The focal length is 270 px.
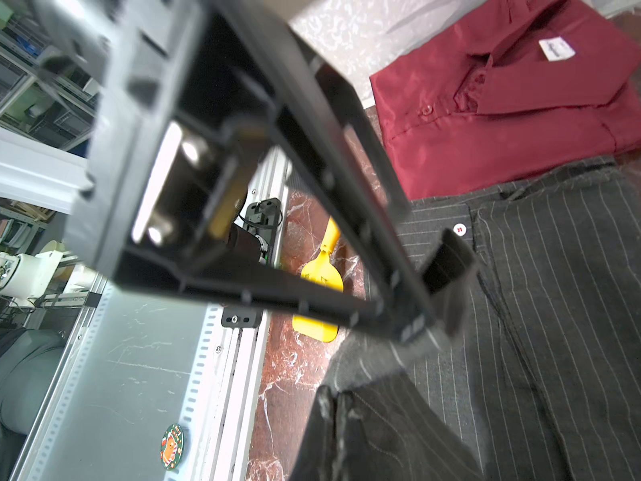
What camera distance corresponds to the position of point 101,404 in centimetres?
50.1

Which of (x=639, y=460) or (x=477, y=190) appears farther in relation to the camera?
(x=477, y=190)

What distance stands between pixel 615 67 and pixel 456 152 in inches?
5.82

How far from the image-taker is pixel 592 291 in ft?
0.684

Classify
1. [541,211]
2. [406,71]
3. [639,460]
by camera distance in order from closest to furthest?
[639,460] → [541,211] → [406,71]

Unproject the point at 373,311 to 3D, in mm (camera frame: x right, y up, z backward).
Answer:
(15, -19, -75)

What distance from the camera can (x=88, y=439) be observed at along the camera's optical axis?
0.481 m

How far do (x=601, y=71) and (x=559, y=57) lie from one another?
4.8 centimetres

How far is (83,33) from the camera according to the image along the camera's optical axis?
0.091 m

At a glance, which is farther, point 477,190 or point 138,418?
point 138,418

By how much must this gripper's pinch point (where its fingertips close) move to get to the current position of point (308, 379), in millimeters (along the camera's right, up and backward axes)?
(-16, -103, -226)

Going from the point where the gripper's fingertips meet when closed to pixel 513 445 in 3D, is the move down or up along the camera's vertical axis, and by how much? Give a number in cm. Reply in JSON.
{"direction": "down", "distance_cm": 9.8}

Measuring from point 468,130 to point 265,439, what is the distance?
0.411 metres

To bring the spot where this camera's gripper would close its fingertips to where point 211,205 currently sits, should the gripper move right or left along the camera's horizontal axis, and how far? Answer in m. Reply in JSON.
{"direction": "left", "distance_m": 0.028}

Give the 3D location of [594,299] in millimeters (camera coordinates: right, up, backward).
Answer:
(220, -44, -207)

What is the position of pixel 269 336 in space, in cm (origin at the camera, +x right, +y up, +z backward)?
(-6.9, -12.2, -37.2)

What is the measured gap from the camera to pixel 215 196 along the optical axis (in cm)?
6.2

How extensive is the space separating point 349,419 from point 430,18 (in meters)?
0.510

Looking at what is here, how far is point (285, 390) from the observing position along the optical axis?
0.329 metres

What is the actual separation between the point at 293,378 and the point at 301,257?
0.149 metres

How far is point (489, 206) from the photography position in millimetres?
249

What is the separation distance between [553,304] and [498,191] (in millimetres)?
104

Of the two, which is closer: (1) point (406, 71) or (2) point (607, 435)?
(2) point (607, 435)

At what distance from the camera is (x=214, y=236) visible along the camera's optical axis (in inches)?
2.88

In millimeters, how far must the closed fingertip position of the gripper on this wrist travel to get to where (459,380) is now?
206

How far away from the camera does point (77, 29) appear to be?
9.1cm

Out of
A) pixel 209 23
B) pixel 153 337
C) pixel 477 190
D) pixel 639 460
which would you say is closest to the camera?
pixel 209 23
